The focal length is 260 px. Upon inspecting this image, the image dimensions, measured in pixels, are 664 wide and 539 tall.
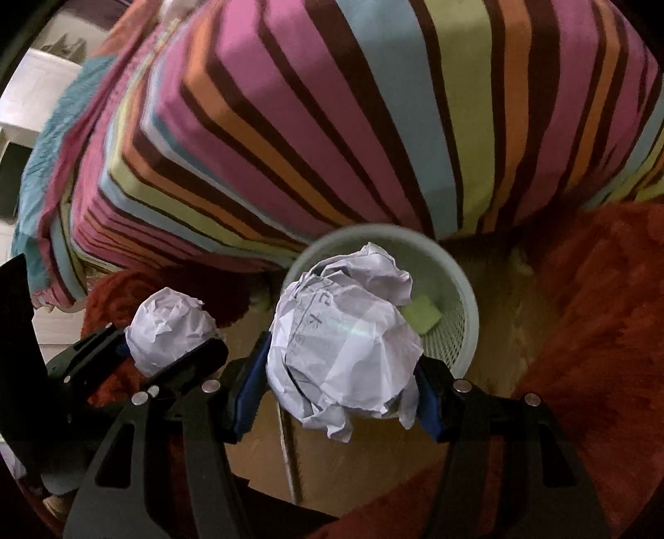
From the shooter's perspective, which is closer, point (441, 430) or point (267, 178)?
point (441, 430)

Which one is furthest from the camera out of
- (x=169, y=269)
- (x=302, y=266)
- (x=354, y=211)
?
(x=169, y=269)

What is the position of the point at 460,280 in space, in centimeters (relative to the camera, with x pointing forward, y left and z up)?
(24.9, -13.1, -1.0)

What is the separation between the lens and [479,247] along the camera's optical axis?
45.1 centimetres

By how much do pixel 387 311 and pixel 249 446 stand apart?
832mm

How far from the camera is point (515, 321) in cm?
41.0

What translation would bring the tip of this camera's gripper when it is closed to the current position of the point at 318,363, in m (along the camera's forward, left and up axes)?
(-0.054, 0.007, 0.008)

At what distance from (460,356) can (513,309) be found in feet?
0.844

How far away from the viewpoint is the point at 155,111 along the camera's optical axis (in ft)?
0.381

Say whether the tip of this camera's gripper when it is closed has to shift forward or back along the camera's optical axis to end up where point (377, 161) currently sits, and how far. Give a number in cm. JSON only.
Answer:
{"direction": "forward", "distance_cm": 4.4}

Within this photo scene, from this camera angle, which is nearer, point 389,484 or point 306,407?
point 306,407

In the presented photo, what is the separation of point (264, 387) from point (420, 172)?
183 millimetres

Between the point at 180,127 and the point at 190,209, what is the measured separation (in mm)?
108

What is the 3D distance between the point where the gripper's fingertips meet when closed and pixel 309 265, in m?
0.200

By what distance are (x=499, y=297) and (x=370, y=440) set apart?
17.09 inches

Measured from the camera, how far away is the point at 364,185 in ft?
0.660

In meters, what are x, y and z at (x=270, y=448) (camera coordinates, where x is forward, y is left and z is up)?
(0.603, 0.196, -0.523)

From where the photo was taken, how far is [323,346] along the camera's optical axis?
7.5cm

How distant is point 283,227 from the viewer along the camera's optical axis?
26.6 centimetres

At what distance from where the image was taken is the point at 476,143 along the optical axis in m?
0.146

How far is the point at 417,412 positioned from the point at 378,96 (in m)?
0.155

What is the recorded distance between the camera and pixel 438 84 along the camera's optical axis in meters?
0.105

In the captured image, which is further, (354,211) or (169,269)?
(169,269)

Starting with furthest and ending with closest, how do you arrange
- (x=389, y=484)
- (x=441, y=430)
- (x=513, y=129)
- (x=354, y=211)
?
(x=389, y=484)
(x=354, y=211)
(x=513, y=129)
(x=441, y=430)

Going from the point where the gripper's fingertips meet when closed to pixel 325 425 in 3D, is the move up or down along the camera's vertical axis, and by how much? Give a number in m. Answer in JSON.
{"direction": "down", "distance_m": 0.019}

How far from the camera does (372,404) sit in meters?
0.071

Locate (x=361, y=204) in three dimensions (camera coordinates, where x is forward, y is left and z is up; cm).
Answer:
(23.1, -2.3, 6.3)
